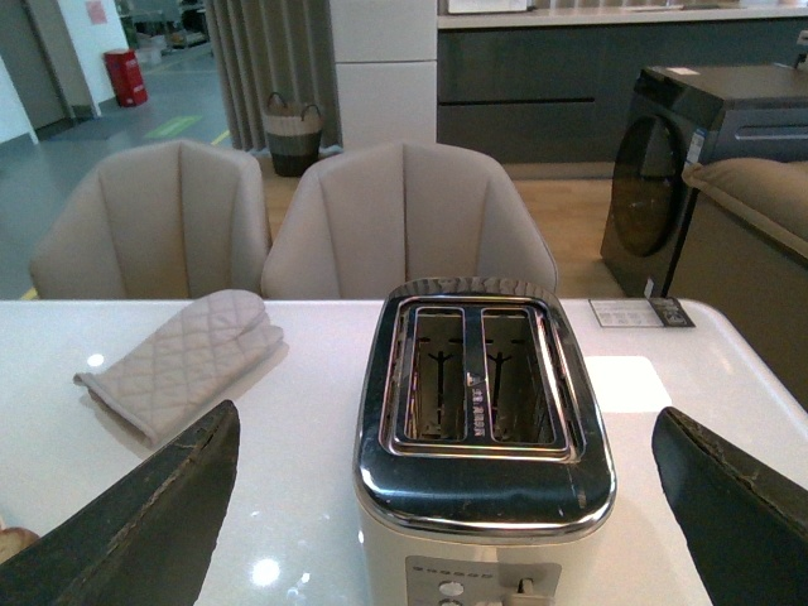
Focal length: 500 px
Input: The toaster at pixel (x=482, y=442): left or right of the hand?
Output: Right.
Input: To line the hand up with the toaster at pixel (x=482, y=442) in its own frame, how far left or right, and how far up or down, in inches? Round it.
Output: 2 in right and 6 in down.
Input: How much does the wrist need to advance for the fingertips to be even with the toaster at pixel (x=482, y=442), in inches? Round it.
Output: 6 in.
